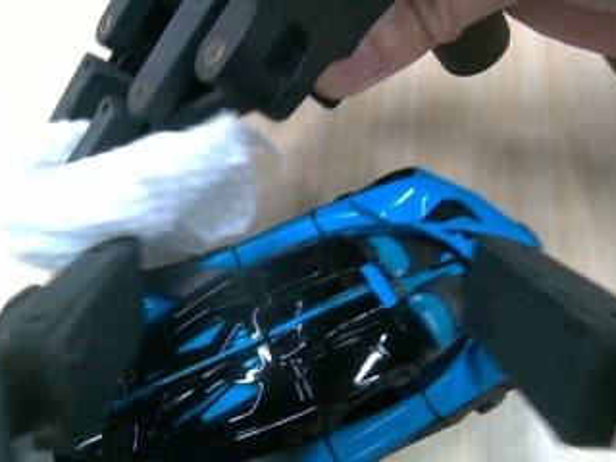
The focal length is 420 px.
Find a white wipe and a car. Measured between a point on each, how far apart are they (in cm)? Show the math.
White wipe: at (162, 191), depth ≈ 8.4 cm
Car: at (312, 360), depth ≈ 8.8 cm
Difference in the image plane ≈ 4.7 cm
Depth difference = 8.8 − 8.4 = 0.4 cm
Distance = √(difference in the image plane² + depth difference²) = √(4.7² + 0.4²) = 4.7 cm
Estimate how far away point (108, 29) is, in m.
0.10
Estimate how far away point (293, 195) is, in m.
0.15
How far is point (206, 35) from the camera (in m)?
0.08
